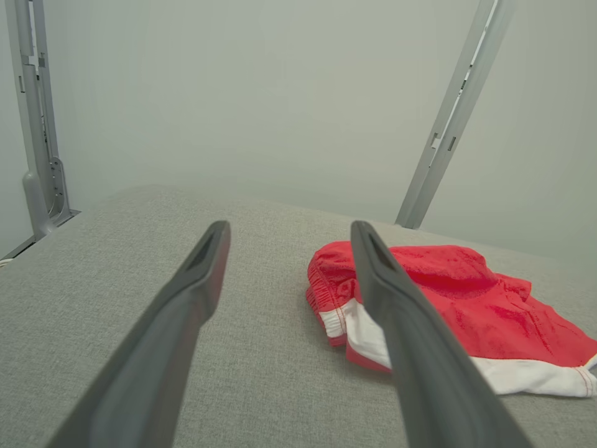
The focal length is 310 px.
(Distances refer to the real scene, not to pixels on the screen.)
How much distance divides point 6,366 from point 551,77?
103.3 centimetres

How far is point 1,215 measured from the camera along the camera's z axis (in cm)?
61.0

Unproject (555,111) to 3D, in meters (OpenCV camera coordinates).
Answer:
(0.612, -0.268, 0.733)

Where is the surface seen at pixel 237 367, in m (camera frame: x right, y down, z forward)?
(-0.049, 0.116, 0.244)

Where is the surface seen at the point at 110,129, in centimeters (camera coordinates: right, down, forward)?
(-49.8, -25.0, 75.6)

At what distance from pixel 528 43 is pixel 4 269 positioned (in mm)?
1001

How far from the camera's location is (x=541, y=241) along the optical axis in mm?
901

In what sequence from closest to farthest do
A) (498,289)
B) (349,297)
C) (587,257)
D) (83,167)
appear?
(349,297) → (498,289) → (83,167) → (587,257)

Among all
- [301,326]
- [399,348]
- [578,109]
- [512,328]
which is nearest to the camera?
[399,348]

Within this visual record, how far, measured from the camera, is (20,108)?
23.56 inches

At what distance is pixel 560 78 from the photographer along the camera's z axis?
2.285 ft

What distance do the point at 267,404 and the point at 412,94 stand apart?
28.44 inches

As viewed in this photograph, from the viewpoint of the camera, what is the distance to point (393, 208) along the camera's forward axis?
2.820 ft

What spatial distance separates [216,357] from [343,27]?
27.40 inches

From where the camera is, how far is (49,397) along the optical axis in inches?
7.67

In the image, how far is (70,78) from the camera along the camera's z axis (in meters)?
0.692

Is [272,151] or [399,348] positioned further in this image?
[272,151]

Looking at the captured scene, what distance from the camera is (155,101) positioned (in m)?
0.723

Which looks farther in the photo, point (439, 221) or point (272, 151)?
point (439, 221)

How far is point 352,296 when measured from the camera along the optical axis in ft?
0.881

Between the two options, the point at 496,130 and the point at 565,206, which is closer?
the point at 496,130

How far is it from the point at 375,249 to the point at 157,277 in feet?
0.909

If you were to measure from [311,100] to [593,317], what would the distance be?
25.06 inches
